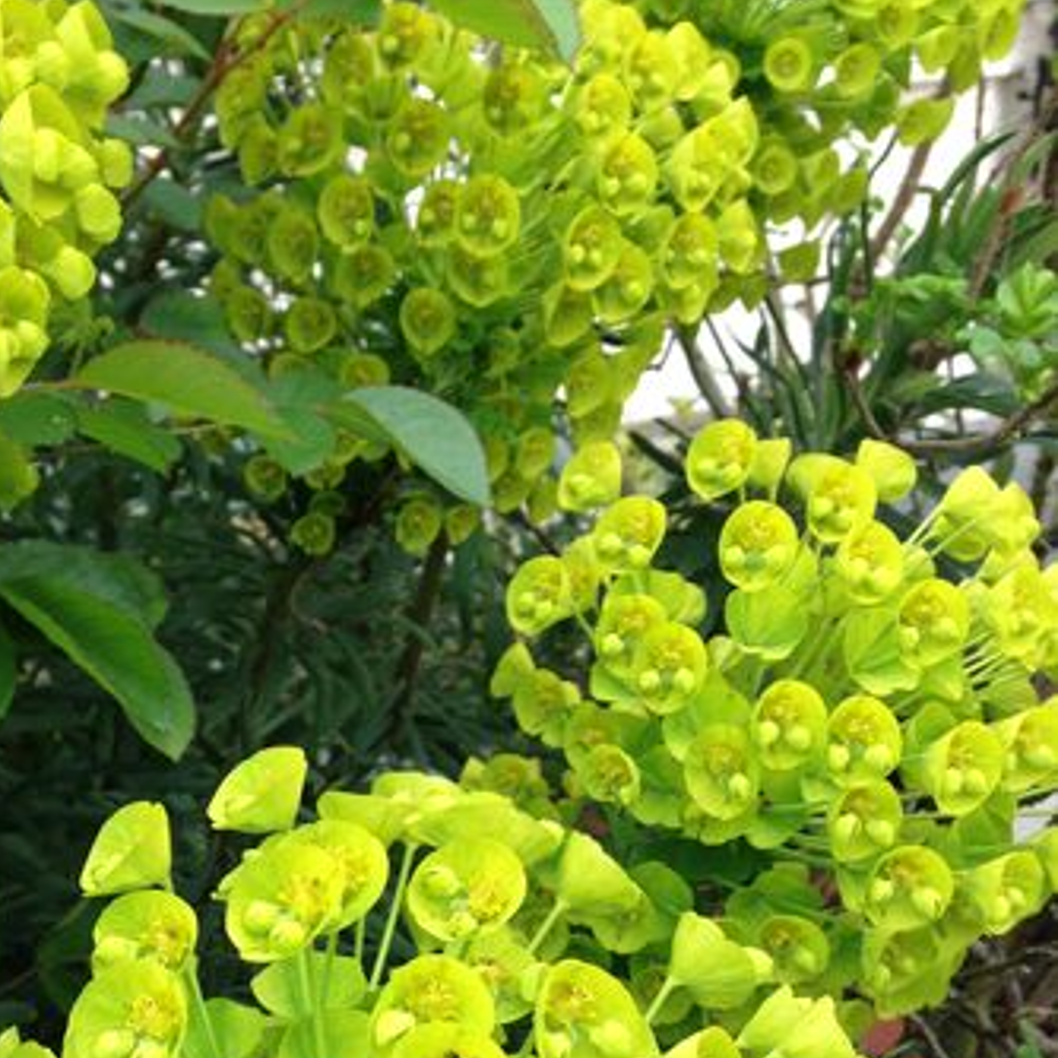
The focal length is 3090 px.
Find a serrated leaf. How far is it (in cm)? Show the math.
Location: (182, 384)
Opposite edges: (90, 359), (289, 435)
Span in pixels = sqrt((289 - 90)**2 + (435 - 359)**2) = 213 px
Actual span ~ 4.0 cm
Depth = focal length * actual span / span in pixels = 3090 * 4.0 / 213 = 58.0 cm
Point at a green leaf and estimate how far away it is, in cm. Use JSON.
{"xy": [96, 638], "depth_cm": 59.7}
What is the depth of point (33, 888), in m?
0.77
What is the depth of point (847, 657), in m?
0.64
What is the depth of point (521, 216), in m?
0.69
